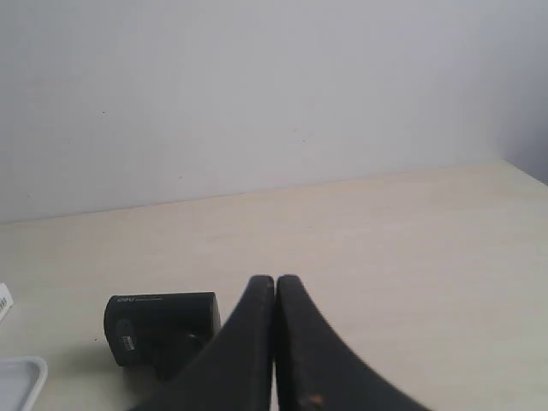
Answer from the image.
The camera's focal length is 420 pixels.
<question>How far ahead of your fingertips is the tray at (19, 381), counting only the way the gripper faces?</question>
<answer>198 mm from the fingertips.</answer>
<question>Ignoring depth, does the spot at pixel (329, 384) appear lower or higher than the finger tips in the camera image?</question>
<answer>In the camera image, the spot at pixel (329, 384) appears lower than the finger tips.</answer>
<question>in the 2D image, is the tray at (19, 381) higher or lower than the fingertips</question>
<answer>In the 2D image, the tray at (19, 381) appears lower than the fingertips.</answer>
